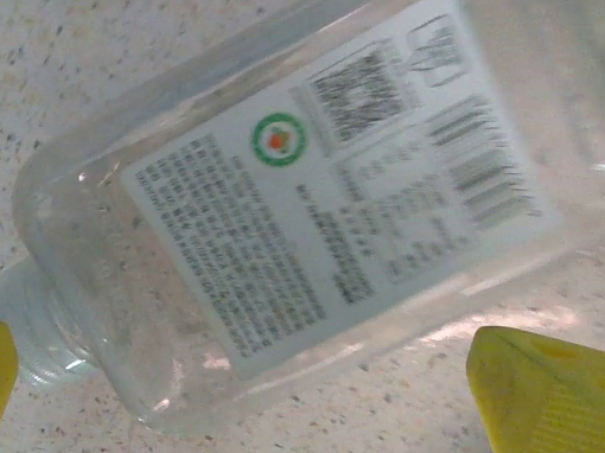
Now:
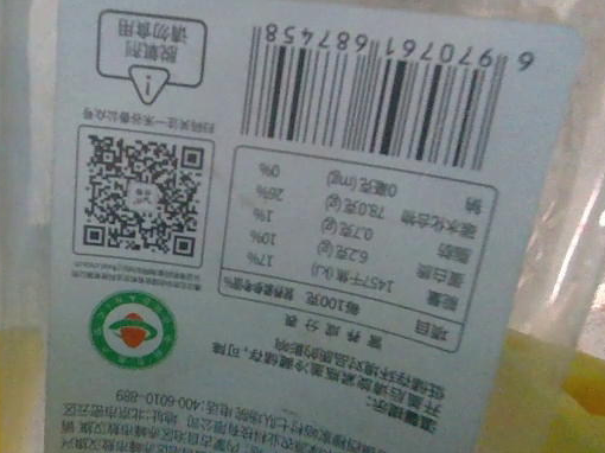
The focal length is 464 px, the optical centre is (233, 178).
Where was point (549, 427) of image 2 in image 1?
on the gripper
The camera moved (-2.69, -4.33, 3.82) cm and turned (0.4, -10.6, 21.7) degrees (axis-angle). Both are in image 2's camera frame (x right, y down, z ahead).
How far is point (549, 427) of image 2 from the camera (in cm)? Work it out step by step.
Match in image 1: it moves with the camera, so can't triangulate
Depth by eye ≈ 5.7 cm
